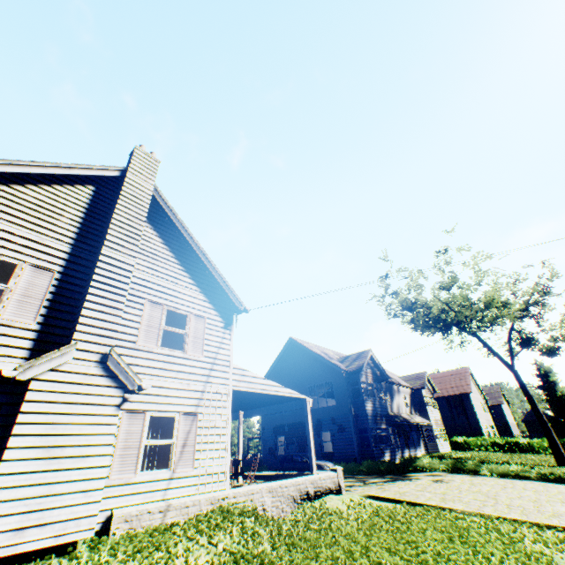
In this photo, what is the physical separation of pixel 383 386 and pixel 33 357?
28.9 meters

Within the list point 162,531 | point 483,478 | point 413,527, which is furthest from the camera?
point 483,478

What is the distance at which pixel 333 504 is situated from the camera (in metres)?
11.1

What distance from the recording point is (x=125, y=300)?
8586 millimetres

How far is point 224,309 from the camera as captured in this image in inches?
482

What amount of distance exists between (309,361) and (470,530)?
18.8 meters

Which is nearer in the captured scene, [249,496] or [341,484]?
[249,496]

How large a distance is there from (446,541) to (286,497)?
531cm

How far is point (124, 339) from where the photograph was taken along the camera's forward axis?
28.6 feet

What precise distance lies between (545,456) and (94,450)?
131 ft

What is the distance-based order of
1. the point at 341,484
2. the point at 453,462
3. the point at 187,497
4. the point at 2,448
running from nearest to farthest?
the point at 2,448 → the point at 187,497 → the point at 341,484 → the point at 453,462

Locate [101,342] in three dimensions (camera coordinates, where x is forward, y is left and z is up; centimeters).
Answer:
(767, 490, -162)

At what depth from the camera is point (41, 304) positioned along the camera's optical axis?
7465 mm

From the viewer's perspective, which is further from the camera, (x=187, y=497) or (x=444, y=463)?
(x=444, y=463)

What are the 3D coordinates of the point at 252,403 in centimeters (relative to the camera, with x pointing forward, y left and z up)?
(1466, 154, -630)

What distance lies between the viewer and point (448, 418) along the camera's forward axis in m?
41.6

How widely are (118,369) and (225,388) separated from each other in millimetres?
4181

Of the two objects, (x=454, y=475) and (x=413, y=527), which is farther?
(x=454, y=475)

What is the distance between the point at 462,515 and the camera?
9836 millimetres

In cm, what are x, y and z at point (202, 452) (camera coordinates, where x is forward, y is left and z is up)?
(914, 259, -550)

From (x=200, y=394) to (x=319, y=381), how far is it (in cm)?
1757

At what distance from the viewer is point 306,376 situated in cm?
2662

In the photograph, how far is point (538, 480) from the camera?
15.8 metres
